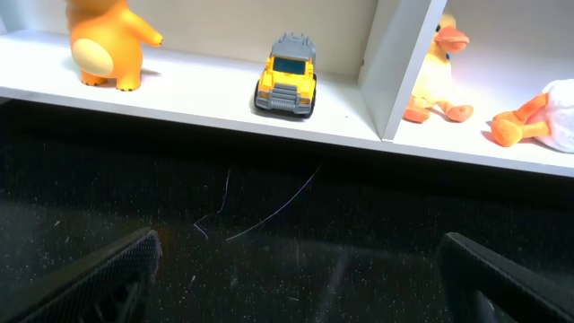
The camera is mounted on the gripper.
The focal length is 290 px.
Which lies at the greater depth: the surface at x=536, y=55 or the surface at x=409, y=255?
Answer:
the surface at x=536, y=55
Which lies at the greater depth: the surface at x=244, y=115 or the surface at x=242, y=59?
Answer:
the surface at x=242, y=59
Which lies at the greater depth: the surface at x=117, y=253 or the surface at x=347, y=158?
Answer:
the surface at x=347, y=158
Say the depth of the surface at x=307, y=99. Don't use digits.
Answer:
twenty-nine centimetres
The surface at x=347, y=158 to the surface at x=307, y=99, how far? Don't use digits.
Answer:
eighteen centimetres
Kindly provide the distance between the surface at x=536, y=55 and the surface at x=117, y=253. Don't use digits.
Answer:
fifty-three centimetres
